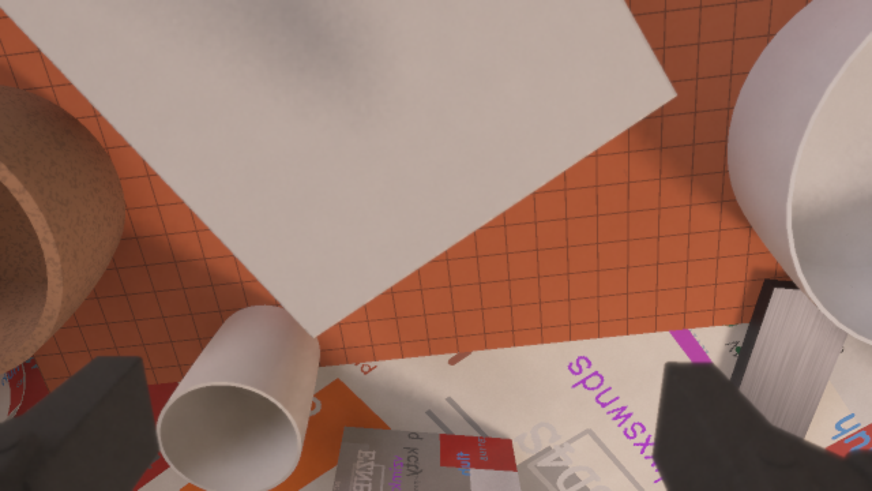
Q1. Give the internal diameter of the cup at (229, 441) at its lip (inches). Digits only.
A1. 1.7

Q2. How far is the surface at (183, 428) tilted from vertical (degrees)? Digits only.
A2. 2

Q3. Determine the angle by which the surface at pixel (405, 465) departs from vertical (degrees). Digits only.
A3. 0

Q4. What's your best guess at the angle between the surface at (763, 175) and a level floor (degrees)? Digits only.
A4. 84

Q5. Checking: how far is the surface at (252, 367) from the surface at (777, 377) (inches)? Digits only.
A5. 7.8

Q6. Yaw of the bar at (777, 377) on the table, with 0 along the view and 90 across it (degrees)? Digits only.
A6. 7

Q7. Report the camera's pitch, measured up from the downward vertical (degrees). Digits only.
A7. 23

